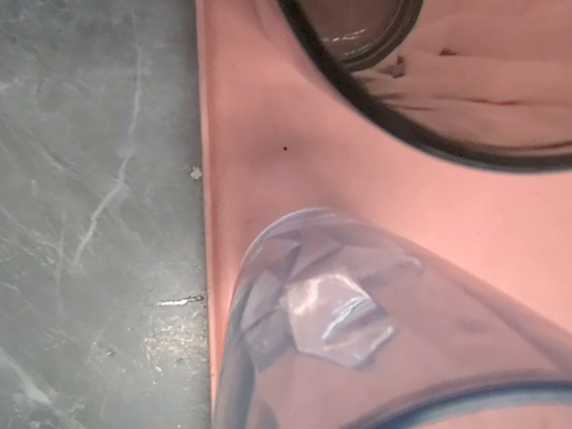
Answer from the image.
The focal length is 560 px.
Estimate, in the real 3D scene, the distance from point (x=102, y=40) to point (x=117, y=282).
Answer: 9.1 centimetres
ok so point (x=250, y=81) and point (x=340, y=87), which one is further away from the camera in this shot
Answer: Point (x=250, y=81)
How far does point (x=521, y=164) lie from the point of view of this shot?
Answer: 8.6 centimetres
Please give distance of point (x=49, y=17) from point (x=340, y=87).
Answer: 16.4 centimetres
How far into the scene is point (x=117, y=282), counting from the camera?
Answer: 22.8 centimetres
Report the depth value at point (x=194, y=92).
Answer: 21.5 centimetres
